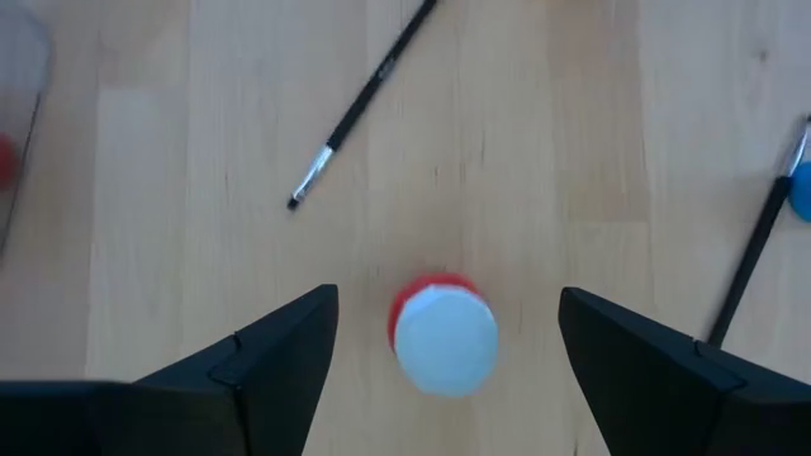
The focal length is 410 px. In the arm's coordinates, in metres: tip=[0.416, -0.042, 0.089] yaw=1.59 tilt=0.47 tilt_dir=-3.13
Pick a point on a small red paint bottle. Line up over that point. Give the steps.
Small red paint bottle: at (440, 332)
Going straight down, the gripper lands at: (447, 303)
Gap right in the picture ≈ -0.002 m
Gap up in the picture ≈ -0.007 m
Picture right, in the arm's axes = (cos(yaw), sin(yaw)) = (cos(1.59), sin(1.59)) = (-0.019, 1.000)
Picture up, in the arm's axes = (-sin(yaw), cos(yaw)) = (-1.000, -0.019)
Move = gap right * picture right + gap up * picture up = -0.002 * (-0.019, 1.000) + (-0.007) * (-1.000, -0.019) = (0.007, -0.002) m
Goal = tip + move = (0.416, -0.042) + (0.007, -0.002) = (0.423, -0.044) m
Distance to move = sqrt(0.007^2 + (-0.002)^2) = 0.007 m
Lined up to begin with (within 0.02 m)? 0.007 < 0.02, so yes
